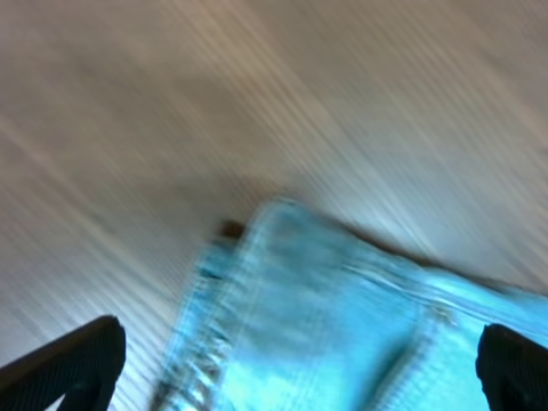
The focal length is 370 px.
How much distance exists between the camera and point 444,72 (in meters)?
0.257

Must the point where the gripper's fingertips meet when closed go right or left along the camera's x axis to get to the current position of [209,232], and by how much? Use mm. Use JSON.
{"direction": "left", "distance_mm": 50}

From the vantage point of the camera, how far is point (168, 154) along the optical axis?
0.840 feet

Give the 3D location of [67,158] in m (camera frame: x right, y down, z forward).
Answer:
(-0.135, -0.031, 0.255)

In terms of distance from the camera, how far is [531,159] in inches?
10.24

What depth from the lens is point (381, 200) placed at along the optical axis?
0.259 metres

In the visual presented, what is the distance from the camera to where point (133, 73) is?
25.4 cm

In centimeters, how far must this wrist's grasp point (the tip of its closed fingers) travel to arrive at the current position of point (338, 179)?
17.6

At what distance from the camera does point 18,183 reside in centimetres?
25.5

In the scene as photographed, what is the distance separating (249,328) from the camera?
10.29 inches

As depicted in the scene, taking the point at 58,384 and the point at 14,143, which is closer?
the point at 58,384

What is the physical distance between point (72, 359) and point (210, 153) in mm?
190

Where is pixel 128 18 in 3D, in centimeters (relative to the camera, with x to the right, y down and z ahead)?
(-9.6, -12.4, 25.2)

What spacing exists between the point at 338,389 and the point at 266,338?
6.5cm

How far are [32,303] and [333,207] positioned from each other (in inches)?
8.35

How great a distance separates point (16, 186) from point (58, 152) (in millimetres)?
35

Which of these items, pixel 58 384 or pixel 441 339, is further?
pixel 441 339

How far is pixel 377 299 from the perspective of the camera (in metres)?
0.262

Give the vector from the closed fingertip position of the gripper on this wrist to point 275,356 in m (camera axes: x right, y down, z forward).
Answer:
(-0.005, 0.073, 0.168)

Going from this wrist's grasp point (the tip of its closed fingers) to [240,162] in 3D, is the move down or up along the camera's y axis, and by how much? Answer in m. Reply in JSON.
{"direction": "up", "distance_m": 0.063}

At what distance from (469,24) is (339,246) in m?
0.186

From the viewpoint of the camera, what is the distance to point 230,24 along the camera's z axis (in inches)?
9.98

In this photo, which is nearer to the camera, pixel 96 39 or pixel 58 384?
pixel 58 384

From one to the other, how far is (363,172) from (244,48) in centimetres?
11.8

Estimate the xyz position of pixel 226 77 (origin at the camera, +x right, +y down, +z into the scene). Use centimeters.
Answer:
(-3.1, -8.7, 25.5)
